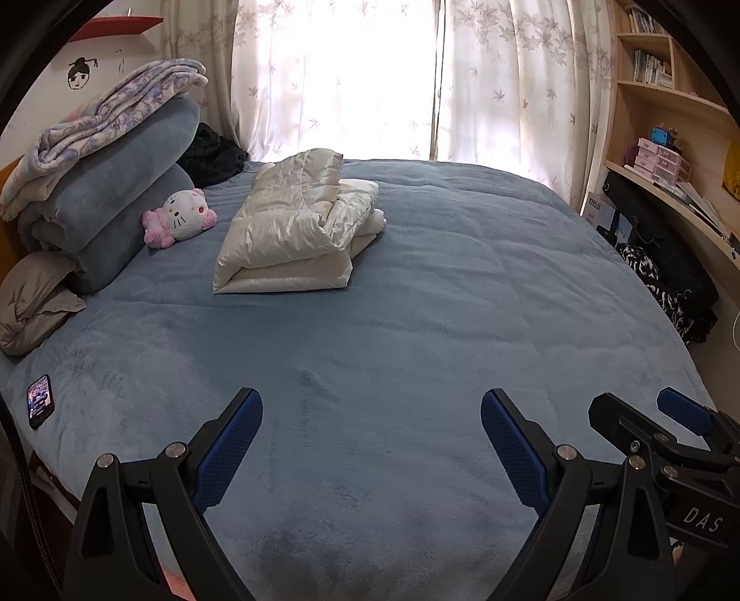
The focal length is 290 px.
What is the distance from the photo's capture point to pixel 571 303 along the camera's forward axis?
1.525ft

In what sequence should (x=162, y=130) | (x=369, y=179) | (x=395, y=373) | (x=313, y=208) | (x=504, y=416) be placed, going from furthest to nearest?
(x=369, y=179) > (x=162, y=130) > (x=313, y=208) > (x=395, y=373) > (x=504, y=416)

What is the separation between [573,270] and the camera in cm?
55.9

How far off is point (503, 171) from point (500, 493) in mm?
1358

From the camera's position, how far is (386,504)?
235 millimetres

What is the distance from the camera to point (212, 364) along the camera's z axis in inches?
14.17

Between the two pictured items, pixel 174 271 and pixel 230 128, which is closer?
pixel 174 271

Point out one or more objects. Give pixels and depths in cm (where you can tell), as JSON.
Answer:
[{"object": "plush cat", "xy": [181, 217], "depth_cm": 61.9}, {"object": "bed", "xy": [416, 370], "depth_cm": 36.1}, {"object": "phone", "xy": [40, 400]}, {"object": "cream jacket", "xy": [296, 236], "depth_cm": 41.6}]

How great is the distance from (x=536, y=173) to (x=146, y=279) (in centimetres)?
163.7

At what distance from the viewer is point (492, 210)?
0.772m

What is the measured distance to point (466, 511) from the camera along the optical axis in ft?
0.734

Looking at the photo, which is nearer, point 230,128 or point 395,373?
point 395,373

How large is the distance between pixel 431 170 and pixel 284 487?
1.177 metres

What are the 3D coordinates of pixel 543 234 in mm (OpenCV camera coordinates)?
(496, -227, 681)

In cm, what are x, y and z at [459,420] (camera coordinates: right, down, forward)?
(10.6, 12.3, 30.6)

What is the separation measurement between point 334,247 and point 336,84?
1.119 metres

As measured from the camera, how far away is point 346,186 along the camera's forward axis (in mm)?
538

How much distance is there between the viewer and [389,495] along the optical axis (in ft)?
0.794
